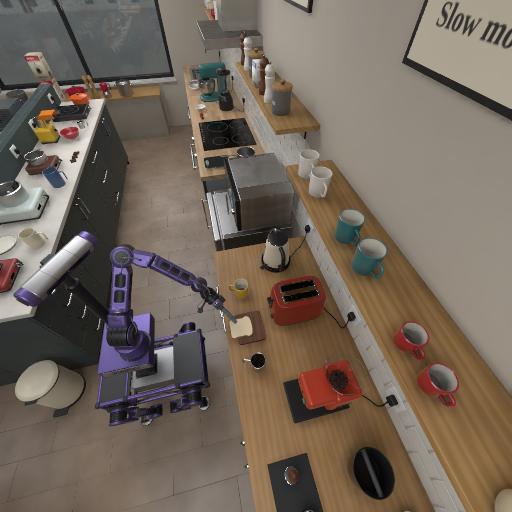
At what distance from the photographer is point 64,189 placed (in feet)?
6.70

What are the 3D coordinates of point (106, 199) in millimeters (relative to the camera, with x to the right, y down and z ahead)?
(-1601, -605, 2719)

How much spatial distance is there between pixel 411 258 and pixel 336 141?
1.993 feet

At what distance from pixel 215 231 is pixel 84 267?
1.14m

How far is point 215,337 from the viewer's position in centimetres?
220.1

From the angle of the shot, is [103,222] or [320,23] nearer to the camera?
[320,23]

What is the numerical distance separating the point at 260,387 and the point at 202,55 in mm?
4741

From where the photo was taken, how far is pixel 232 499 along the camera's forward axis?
1568 mm

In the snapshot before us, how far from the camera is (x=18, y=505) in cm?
155.6

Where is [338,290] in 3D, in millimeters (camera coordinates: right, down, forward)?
(435, 182, 1339)

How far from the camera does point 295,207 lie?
1783 mm

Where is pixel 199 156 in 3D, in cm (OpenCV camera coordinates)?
(-51.6, -90.9, 232.0)

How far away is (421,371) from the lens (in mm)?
578

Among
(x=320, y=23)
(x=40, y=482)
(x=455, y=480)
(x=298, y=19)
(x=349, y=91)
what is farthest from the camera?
(x=40, y=482)

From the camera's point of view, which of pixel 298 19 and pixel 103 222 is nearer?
pixel 298 19

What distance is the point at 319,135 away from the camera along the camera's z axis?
1.25 meters

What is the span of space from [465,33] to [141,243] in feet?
9.65

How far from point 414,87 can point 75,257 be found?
1187mm

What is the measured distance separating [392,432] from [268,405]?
1.681ft

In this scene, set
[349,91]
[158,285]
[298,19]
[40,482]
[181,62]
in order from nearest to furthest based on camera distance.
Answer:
[349,91]
[298,19]
[40,482]
[158,285]
[181,62]

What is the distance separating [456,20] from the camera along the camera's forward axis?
523 mm

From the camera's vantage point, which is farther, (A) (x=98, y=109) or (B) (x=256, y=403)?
(A) (x=98, y=109)

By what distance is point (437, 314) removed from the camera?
0.69 m
